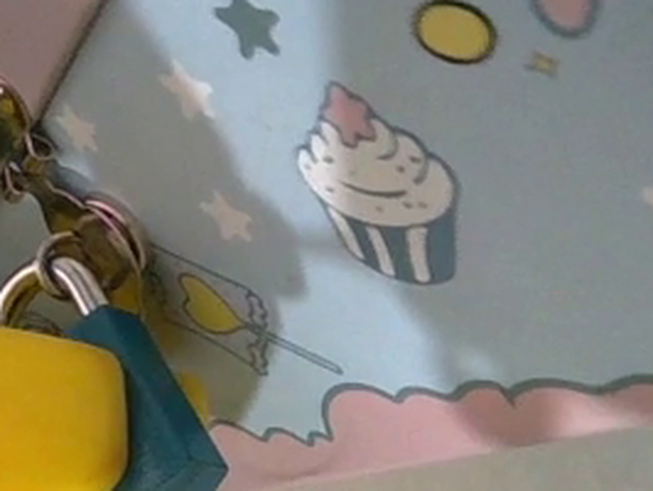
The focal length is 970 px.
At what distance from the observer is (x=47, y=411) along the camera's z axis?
97 mm

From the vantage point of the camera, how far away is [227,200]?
102 millimetres

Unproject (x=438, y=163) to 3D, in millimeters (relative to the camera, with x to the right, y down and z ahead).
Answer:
(9, -7, 84)

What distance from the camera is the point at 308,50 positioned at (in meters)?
0.084

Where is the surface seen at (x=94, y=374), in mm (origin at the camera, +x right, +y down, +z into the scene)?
(-25, 14, 101)

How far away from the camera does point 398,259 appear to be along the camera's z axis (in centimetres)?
9.3

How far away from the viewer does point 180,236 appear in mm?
111

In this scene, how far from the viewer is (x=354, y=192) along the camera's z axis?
91mm

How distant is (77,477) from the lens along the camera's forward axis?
0.095 metres

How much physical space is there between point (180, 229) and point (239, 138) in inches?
0.75

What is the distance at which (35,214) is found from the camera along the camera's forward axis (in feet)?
0.399

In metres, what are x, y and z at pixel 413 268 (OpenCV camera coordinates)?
(0.008, 0.002, 0.093)

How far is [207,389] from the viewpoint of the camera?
4.99 inches

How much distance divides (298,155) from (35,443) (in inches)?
1.56

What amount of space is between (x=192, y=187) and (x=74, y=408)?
0.088 ft
